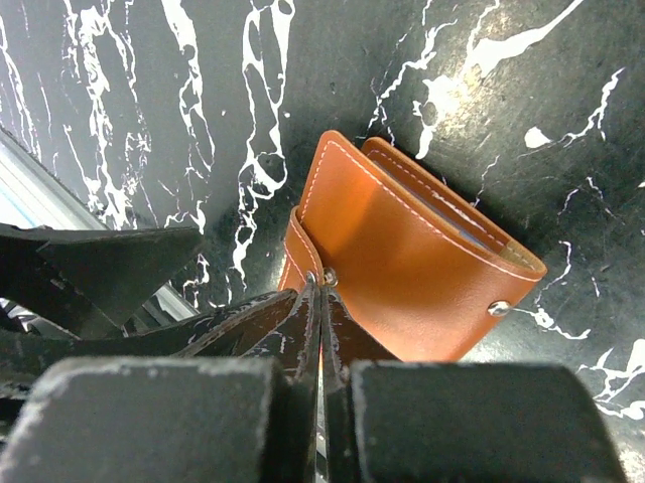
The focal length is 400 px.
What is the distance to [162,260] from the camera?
203 millimetres

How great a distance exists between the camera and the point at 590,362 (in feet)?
0.40

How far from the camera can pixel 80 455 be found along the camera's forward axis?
1.18 inches

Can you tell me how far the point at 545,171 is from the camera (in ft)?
0.36

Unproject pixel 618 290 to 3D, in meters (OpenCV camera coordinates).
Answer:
(0.083, 0.013, 0.111)

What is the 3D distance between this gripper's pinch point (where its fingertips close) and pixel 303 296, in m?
0.02

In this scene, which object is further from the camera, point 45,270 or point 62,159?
point 62,159

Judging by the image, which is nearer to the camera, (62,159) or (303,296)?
(303,296)

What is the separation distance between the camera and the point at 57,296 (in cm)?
17.1

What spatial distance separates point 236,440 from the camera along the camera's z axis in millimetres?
31

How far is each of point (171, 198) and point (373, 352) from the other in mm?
190

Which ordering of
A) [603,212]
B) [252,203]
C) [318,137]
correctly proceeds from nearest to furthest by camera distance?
[603,212]
[318,137]
[252,203]

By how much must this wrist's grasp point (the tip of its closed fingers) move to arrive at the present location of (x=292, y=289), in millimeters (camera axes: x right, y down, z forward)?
(-12, -1, 15)

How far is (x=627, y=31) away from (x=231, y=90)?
14.0 centimetres

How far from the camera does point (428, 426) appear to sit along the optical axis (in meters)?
0.03

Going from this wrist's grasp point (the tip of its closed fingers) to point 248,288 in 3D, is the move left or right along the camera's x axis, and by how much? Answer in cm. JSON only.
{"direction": "left", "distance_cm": 4.2}

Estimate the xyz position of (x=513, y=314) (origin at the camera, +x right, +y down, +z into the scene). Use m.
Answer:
(0.063, 0.023, 0.133)

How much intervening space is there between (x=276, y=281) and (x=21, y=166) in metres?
0.34

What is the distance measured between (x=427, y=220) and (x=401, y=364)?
3.40 inches

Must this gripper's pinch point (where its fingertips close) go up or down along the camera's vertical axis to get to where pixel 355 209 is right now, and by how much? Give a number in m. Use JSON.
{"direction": "up", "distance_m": 0.031}

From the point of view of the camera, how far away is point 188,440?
0.101ft

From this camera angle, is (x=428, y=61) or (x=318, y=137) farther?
(x=318, y=137)

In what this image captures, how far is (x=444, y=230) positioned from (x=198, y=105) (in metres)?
0.14

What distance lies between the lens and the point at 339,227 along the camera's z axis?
0.14m

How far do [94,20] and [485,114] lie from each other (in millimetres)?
219

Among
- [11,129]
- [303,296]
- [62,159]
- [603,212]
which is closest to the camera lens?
[603,212]

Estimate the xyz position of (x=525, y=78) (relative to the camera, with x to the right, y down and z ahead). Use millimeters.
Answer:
(53, -45, 105)
